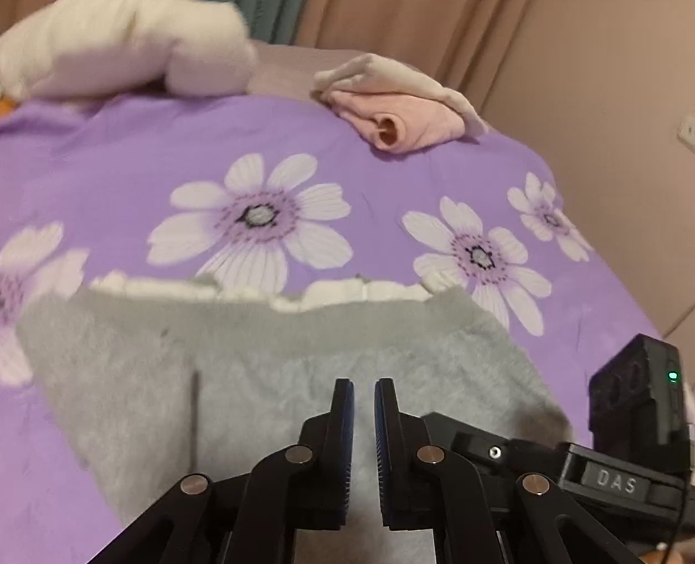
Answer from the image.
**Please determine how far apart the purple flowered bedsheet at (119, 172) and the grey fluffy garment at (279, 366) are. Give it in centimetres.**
34 centimetres.

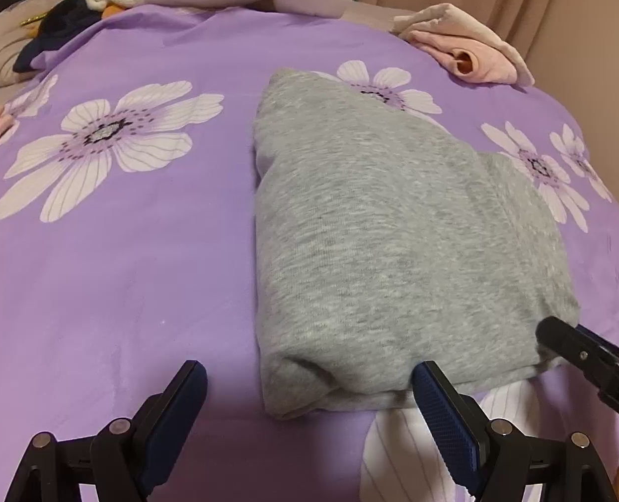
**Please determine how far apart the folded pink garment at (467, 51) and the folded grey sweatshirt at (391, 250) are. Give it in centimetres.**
61 centimetres.

